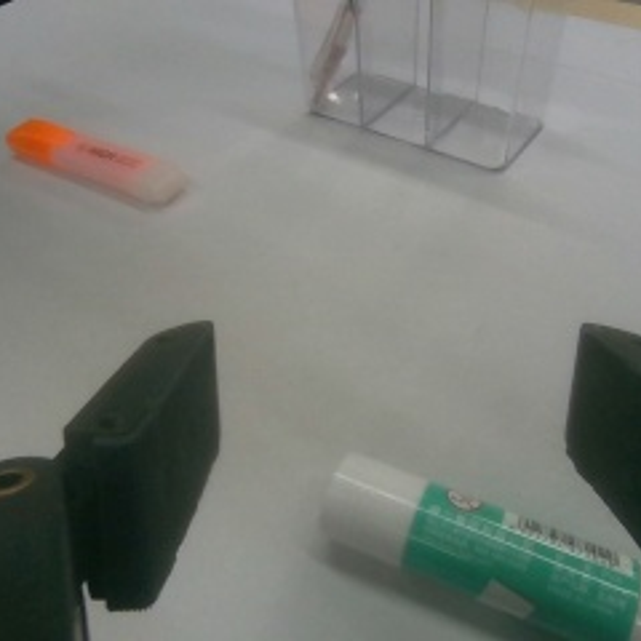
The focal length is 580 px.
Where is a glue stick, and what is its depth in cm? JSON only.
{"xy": [588, 594], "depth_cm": 13.9}
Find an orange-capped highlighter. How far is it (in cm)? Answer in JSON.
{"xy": [140, 174], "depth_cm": 29.3}
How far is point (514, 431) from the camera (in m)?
0.198
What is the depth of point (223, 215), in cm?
28.6
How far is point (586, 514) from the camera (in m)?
0.178
